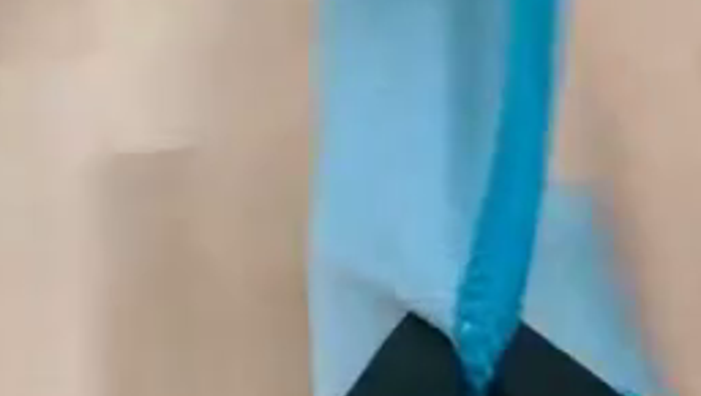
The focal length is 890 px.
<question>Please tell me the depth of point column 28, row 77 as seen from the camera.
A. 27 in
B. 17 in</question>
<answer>B</answer>
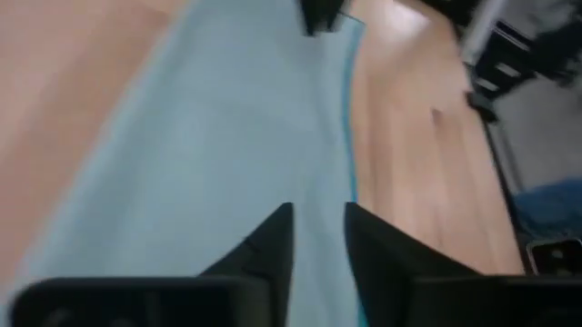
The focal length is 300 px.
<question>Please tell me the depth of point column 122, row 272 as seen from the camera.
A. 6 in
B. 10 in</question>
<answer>A</answer>
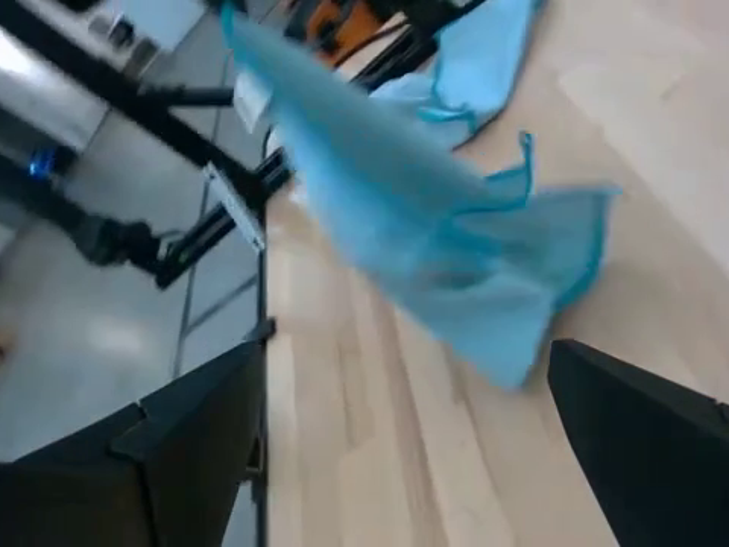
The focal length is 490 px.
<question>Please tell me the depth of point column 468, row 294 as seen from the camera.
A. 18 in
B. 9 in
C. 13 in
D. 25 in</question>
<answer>C</answer>
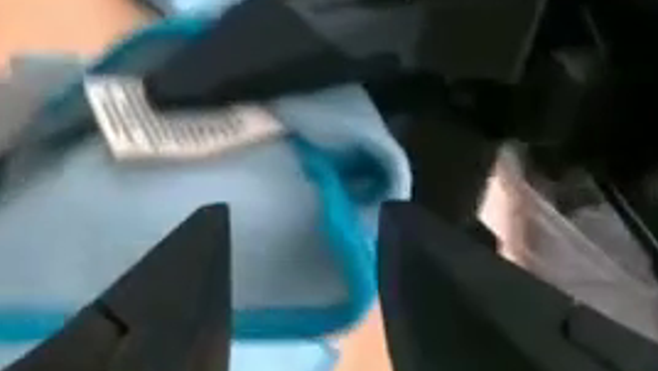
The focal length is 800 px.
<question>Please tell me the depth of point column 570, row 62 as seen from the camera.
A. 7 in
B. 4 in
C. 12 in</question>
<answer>A</answer>
